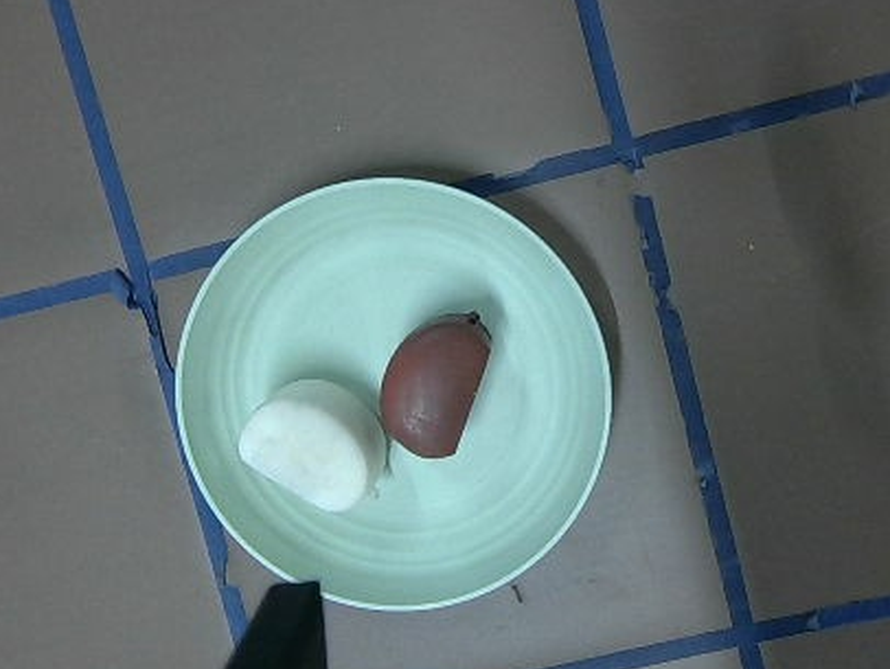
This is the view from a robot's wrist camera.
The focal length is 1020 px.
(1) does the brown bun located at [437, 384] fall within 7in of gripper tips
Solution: No.
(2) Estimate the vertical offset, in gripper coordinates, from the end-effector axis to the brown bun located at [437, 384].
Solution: Down by 1.5in.
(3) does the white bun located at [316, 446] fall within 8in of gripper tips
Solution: No.
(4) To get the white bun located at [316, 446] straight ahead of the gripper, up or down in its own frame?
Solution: Down.
